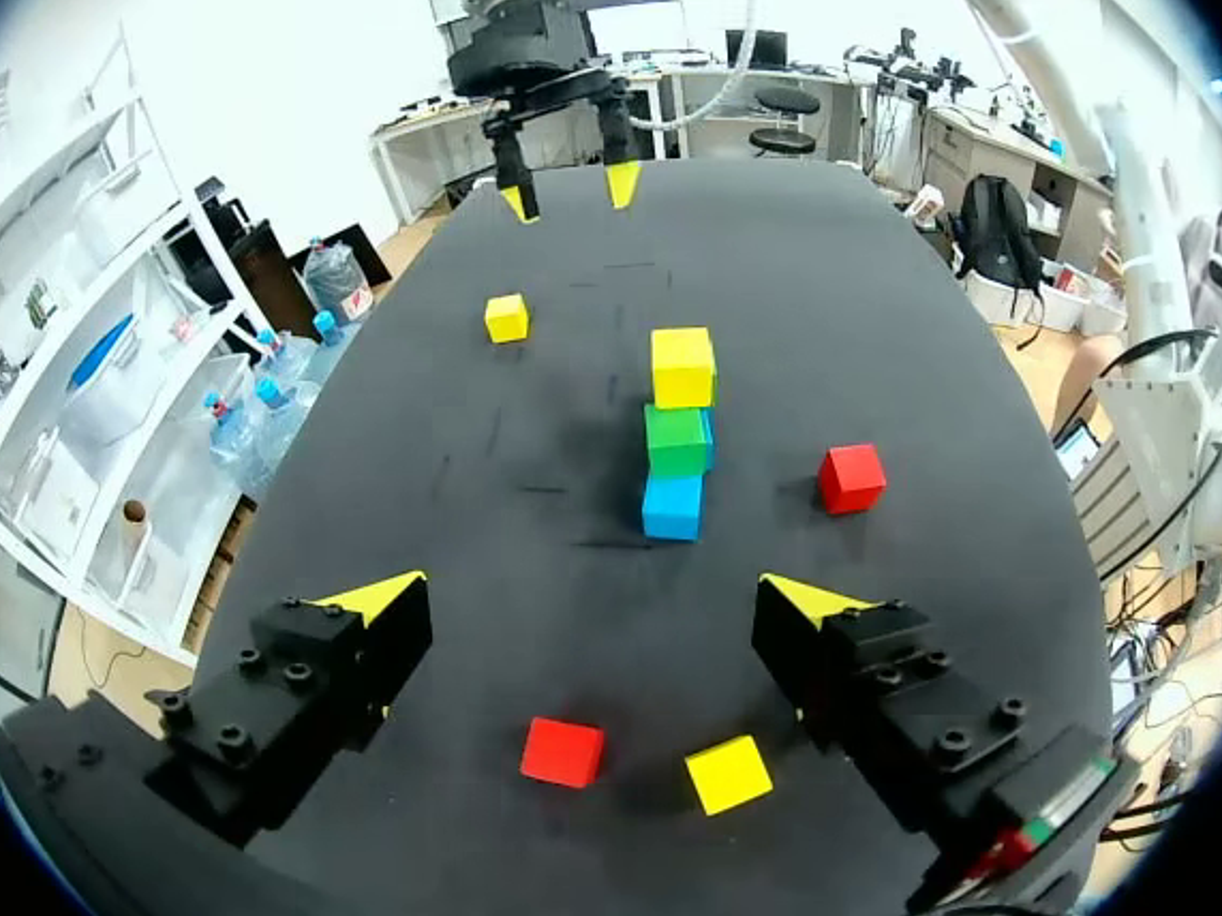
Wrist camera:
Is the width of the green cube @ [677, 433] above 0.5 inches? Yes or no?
yes
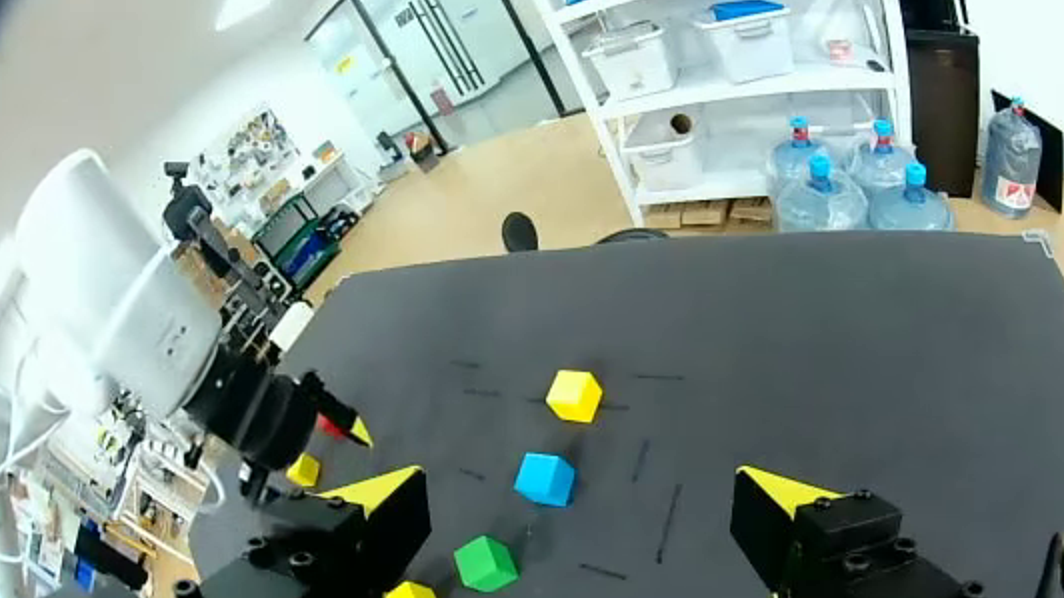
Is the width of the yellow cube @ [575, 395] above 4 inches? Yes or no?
no
